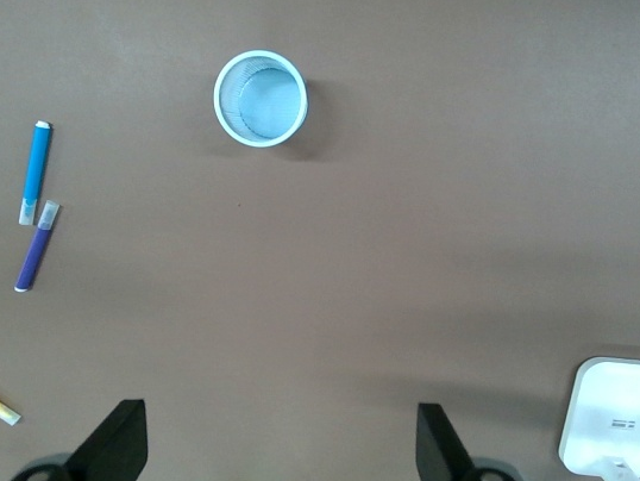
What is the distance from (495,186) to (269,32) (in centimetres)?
31.8

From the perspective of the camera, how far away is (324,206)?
1.856 feet

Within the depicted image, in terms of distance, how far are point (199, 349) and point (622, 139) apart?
58.3 centimetres

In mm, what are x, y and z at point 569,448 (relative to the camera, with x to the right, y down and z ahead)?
(332, 277, 608)

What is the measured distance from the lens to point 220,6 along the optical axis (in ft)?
1.704

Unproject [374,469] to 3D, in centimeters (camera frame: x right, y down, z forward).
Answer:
(7.7, 32.5, 64.7)

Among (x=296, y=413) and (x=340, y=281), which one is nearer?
(x=340, y=281)

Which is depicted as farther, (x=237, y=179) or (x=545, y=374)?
(x=545, y=374)

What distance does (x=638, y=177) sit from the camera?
1.768ft

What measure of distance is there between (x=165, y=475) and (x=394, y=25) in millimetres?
681

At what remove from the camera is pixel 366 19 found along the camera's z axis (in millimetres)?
515

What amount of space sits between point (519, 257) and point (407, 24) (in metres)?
0.306

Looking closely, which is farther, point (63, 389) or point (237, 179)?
point (63, 389)

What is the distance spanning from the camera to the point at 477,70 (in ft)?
1.710

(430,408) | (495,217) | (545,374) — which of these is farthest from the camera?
(545,374)

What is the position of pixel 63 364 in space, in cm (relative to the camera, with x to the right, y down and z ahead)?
(-35.9, 17.4, 63.5)

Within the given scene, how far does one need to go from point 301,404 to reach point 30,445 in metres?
0.413

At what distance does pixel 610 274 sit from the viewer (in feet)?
1.858

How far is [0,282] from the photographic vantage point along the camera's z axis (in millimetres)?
611

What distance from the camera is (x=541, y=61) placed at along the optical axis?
1.691 ft

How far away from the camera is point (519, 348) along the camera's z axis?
1.952 feet

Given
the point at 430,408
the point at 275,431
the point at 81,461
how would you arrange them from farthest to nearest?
the point at 275,431 > the point at 430,408 > the point at 81,461

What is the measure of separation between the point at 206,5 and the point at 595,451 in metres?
0.743
